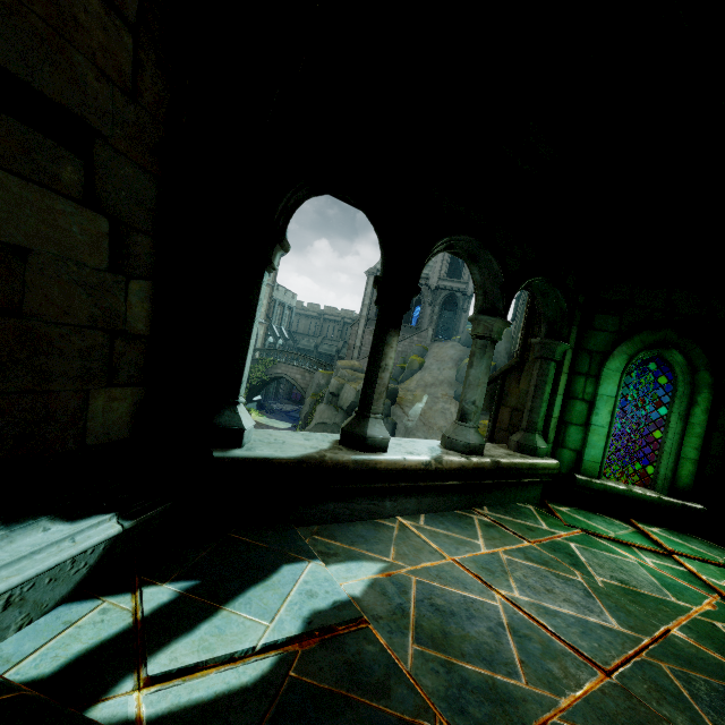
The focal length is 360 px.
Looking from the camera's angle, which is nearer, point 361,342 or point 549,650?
point 549,650

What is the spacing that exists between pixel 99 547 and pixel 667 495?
6.02 metres

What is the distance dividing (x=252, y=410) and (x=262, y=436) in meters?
39.8

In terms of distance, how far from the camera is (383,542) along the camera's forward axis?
2943 mm

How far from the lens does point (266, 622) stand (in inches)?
71.3

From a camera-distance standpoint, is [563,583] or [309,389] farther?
[309,389]

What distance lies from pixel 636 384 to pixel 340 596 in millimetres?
14068

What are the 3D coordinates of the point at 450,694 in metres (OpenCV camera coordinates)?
(0.40, 1.52, 1.65)

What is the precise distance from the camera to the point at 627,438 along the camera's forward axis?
1239 cm

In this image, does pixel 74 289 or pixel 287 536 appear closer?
pixel 74 289

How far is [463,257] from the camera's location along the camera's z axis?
380 cm

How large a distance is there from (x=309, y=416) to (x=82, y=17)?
108 feet

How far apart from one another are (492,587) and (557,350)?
321 centimetres

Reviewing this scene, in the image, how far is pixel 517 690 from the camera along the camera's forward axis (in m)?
1.75

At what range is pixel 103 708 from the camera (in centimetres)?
128

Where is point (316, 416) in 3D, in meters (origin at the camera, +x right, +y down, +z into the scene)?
(-3.55, 4.16, 28.05)

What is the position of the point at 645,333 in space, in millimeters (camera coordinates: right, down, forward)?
(3722, -380, 4773)

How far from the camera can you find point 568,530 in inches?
158

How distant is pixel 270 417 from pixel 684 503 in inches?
1600

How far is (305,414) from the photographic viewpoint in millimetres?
33719

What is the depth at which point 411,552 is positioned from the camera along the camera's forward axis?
288 cm

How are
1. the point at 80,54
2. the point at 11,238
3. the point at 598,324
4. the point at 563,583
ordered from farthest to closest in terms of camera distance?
1. the point at 598,324
2. the point at 563,583
3. the point at 80,54
4. the point at 11,238

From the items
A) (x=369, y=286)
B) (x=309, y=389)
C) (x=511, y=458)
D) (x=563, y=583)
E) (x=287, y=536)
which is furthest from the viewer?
(x=369, y=286)
